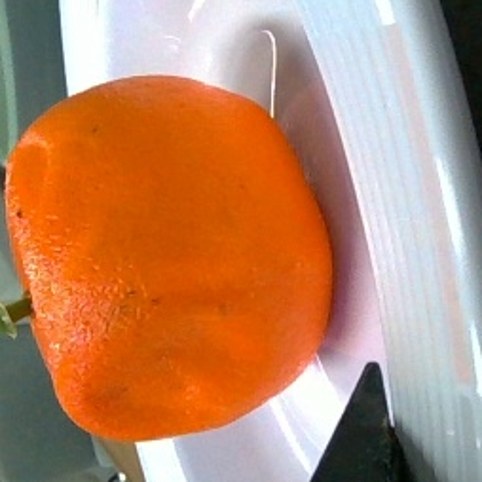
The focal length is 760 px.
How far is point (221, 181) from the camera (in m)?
0.141
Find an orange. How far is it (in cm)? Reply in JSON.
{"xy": [175, 264], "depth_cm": 13.2}
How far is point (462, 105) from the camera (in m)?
0.061
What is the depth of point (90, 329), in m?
0.131
